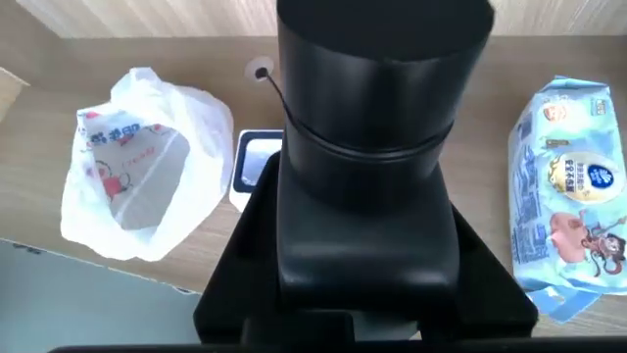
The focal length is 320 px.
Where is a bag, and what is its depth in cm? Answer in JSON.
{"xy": [149, 175], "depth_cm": 53.8}
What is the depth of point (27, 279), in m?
1.368
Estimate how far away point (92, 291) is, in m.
1.275
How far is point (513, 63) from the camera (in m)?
0.481
